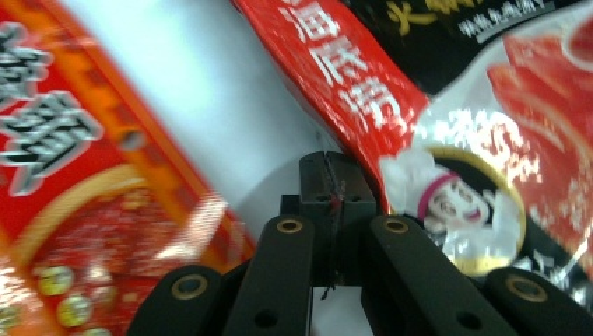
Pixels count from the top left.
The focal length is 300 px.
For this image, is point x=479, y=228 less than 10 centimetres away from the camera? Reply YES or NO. YES.
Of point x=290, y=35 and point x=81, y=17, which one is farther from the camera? point x=81, y=17
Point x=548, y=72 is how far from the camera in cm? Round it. 10
